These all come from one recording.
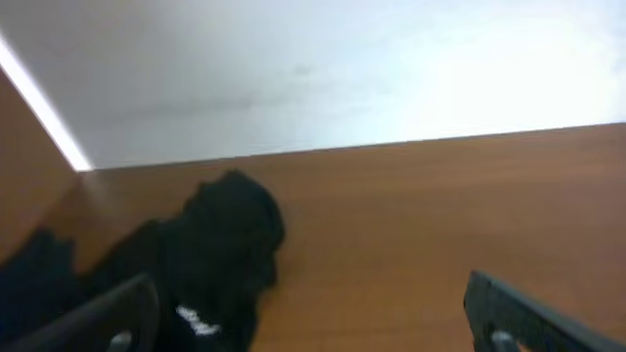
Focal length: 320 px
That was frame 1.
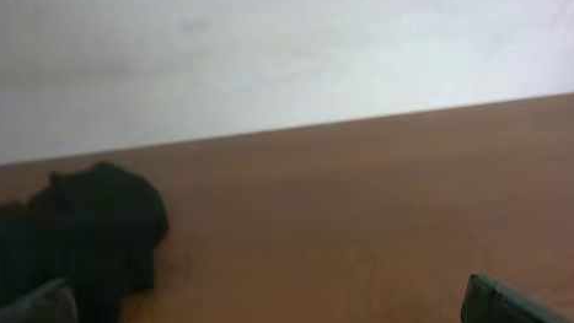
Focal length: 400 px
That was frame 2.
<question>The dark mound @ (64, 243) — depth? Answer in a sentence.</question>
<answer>The dark mound @ (64, 243) lies at roughly 30.7 centimeters from the camera.</answer>
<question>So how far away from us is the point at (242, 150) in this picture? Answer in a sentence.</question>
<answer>Seen from the camera, the point at (242, 150) lies at a depth of 58.1 centimeters.</answer>
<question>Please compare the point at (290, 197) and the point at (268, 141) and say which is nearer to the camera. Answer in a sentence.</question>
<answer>In this photo, of the point at (290, 197) and the point at (268, 141), the one closer to the camera is the point at (290, 197).</answer>
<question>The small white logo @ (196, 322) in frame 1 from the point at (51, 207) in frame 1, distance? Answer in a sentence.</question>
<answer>distance from the small white logo @ (196, 322) in frame 1 to the point at (51, 207) in frame 1 is roughly 49.1 centimeters</answer>
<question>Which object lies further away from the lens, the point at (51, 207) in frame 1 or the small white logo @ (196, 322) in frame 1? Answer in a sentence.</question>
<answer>Looking at the point at (51, 207) in frame 1 and the small white logo @ (196, 322) in frame 1, the one further back is the point at (51, 207) in frame 1.</answer>
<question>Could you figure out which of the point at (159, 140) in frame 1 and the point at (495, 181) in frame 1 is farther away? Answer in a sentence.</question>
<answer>Seen from the camera, of the point at (159, 140) in frame 1 and the point at (495, 181) in frame 1 the further one is the point at (159, 140) in frame 1.</answer>
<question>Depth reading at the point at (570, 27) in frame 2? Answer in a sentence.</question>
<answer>The distance from the camera to the point at (570, 27) in frame 2 is 61.6 centimeters.</answer>
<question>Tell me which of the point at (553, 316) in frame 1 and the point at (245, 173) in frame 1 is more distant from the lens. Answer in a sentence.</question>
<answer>From the camera's viewpoint, the farther of the point at (553, 316) in frame 1 and the point at (245, 173) in frame 1 is the point at (245, 173) in frame 1.</answer>
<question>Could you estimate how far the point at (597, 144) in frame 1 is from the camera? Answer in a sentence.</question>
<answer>The point at (597, 144) in frame 1 lies at roughly 56.2 centimeters from the camera.</answer>
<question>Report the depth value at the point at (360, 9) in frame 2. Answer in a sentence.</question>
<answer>The point at (360, 9) in frame 2 is at a depth of 56.7 centimeters.</answer>
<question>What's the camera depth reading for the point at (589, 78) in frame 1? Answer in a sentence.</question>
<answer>The camera's distance to the point at (589, 78) in frame 1 comes out to 55.9 centimeters.</answer>
